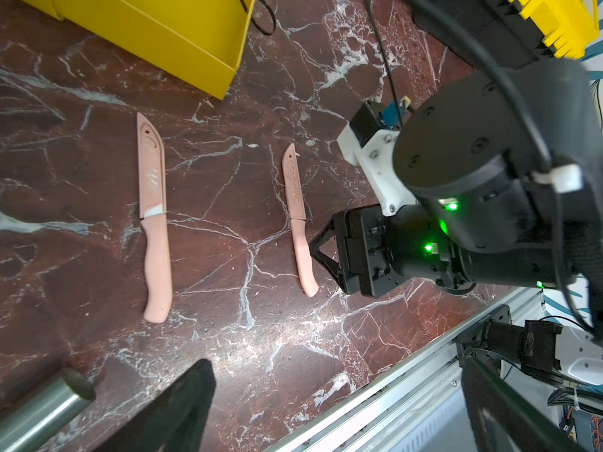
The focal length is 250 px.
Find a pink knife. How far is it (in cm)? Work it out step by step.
Position in the image: (152, 187)
Edge pixels: (151, 124), (158, 323)
Span in the image = √((158 - 151)² + (323 - 124)²) = 199 px
Actual span ≈ 16.4 cm
Depth = focal length · actual span / span in the image = 250 · 16.4 / 199 = 20.6 cm
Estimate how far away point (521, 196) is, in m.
0.10
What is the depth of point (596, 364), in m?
0.33
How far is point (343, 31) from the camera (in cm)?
36.5
